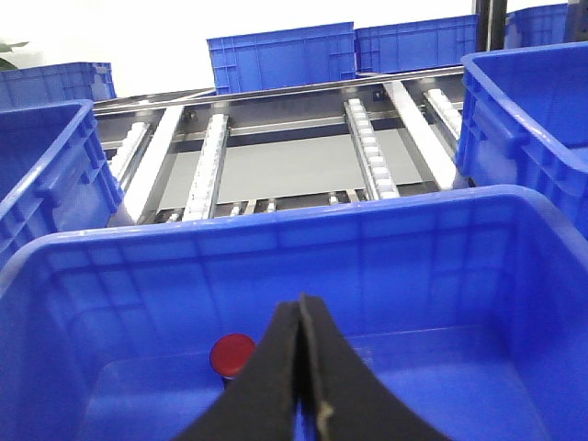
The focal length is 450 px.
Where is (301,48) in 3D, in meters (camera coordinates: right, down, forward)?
(0.032, -0.479, 1.344)

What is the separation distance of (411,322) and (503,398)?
0.100 metres

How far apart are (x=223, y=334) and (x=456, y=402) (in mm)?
222

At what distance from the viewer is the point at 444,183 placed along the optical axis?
660 mm

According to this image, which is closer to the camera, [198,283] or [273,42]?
[198,283]

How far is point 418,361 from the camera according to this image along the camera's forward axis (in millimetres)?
434

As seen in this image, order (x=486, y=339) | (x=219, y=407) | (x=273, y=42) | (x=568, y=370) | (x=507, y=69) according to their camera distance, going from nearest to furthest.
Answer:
(x=219, y=407) < (x=568, y=370) < (x=486, y=339) < (x=507, y=69) < (x=273, y=42)

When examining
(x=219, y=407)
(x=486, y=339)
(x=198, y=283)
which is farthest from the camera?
(x=486, y=339)

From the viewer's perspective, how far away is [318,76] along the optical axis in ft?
4.496

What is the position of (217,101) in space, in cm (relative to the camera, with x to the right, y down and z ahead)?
(-16.5, -24.3, 101.6)

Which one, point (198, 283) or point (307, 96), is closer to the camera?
point (198, 283)

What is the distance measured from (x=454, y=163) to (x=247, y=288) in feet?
1.425

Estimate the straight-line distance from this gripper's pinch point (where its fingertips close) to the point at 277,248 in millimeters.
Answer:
273

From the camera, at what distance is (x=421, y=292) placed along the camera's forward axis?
42.8 cm

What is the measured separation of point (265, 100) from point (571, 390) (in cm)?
82.8

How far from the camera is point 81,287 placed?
16.04 inches

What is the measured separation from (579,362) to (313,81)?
1.178 m

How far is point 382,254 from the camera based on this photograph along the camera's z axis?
398 millimetres

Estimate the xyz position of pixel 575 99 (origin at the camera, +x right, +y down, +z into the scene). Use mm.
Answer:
(423, -164, 678)

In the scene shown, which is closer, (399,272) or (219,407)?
(219,407)

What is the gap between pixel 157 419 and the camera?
41.5 centimetres

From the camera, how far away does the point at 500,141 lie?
20.51 inches

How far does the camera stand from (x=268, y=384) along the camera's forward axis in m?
0.076

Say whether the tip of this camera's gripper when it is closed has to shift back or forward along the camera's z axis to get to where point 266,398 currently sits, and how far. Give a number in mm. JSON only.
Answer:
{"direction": "back", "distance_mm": 44}

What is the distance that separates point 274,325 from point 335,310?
349mm

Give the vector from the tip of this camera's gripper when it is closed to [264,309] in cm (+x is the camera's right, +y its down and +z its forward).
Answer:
(-2.9, 6.3, 31.5)

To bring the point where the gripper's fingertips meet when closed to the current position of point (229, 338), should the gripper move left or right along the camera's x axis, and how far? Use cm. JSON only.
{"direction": "left", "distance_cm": 5.5}
